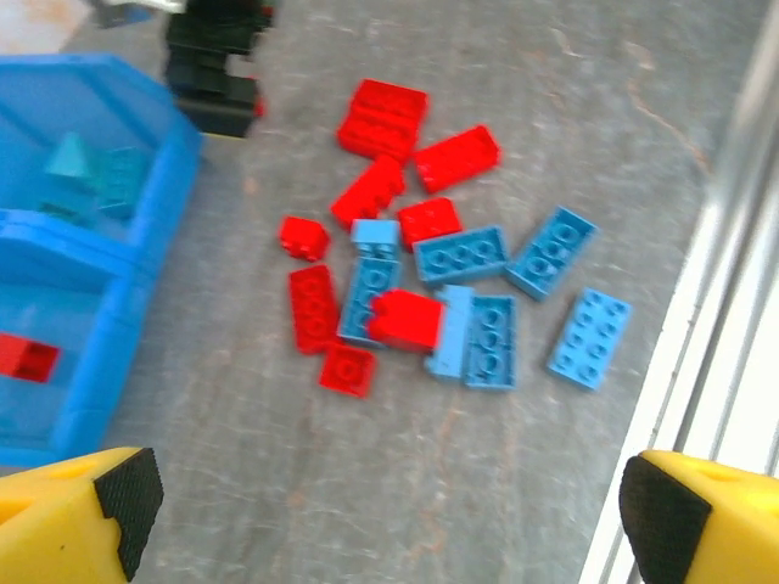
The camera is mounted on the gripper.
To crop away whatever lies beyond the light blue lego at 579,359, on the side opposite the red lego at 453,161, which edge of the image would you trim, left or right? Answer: Right.
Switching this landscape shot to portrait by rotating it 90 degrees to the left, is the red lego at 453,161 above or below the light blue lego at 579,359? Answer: Below.
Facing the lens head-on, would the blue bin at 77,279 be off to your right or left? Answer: Right.
